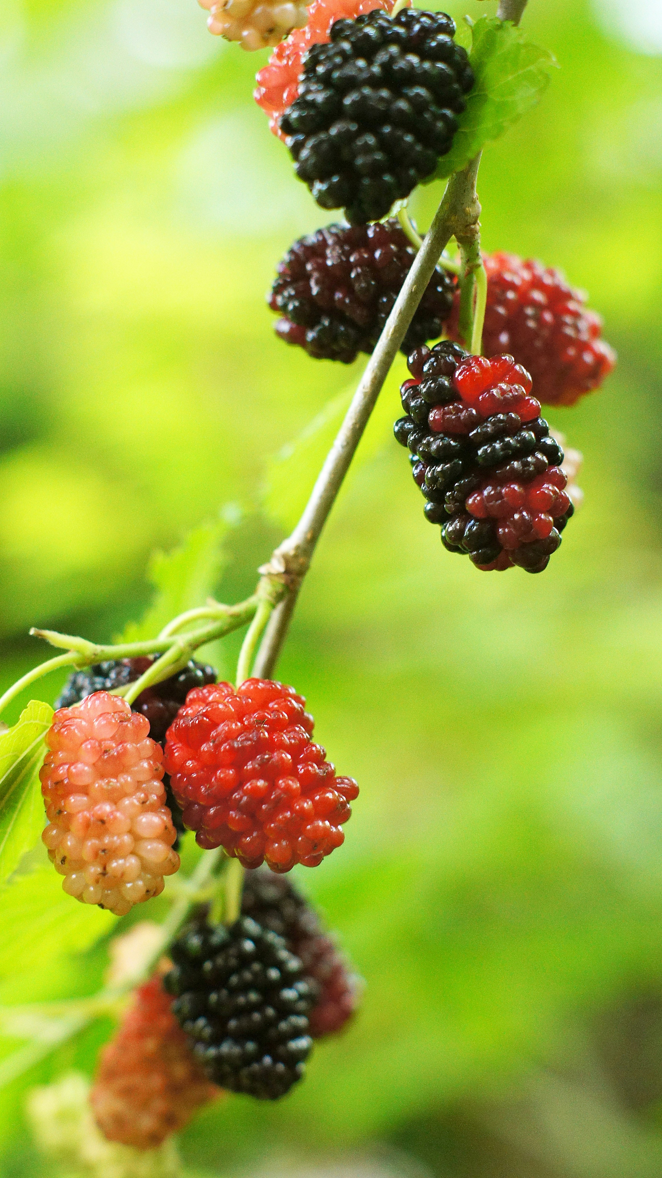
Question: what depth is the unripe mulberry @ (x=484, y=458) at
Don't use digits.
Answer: eleven centimetres

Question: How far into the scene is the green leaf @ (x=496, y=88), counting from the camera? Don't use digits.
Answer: eleven centimetres

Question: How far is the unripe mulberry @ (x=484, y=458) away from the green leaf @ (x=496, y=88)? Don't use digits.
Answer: three centimetres

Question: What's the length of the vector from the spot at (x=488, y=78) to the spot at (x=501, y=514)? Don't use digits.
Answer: four centimetres

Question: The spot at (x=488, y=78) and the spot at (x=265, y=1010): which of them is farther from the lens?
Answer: the spot at (x=265, y=1010)

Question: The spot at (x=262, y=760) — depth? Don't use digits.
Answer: eleven centimetres

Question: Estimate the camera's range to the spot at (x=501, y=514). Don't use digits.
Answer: eleven centimetres

